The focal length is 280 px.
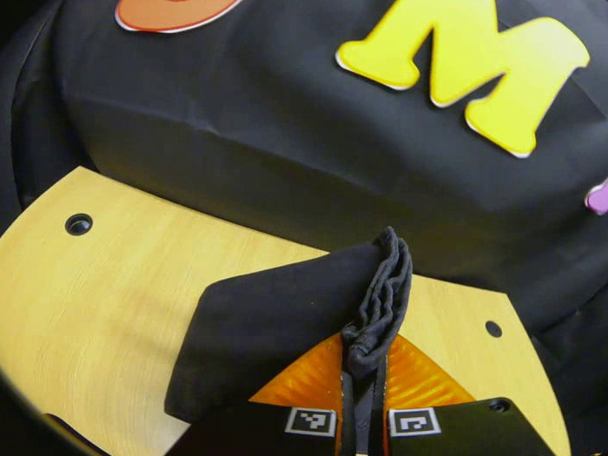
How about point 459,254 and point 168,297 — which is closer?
point 168,297

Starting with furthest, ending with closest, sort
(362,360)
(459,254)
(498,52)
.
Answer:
(459,254), (498,52), (362,360)

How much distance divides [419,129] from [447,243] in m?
0.26

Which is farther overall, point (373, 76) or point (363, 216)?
point (363, 216)

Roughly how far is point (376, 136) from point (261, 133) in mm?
162

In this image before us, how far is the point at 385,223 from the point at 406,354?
0.38 metres

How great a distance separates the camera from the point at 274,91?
32.8cm

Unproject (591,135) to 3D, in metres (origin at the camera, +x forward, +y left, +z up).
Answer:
(0.259, -0.487, 0.192)

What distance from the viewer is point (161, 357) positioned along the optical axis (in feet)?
0.88

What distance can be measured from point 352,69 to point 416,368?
35.6 centimetres

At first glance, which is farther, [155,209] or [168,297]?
[155,209]

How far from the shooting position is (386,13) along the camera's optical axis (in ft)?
0.78

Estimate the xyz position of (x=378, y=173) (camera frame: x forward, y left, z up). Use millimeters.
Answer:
(391, -107, 92)

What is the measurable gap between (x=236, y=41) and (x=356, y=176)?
0.29m

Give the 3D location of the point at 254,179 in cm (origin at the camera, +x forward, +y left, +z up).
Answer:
(42.8, 8.1, 8.5)

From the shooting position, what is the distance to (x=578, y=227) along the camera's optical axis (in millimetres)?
394

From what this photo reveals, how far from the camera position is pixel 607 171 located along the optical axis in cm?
28.7

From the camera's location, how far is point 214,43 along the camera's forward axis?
0.950 feet

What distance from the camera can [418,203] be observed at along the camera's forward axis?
41.5cm

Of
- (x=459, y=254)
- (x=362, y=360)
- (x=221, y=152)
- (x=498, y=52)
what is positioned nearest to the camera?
(x=362, y=360)

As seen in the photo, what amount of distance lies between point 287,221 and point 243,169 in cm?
13.3

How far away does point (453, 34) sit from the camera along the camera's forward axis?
0.23 meters

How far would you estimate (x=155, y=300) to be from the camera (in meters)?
0.33
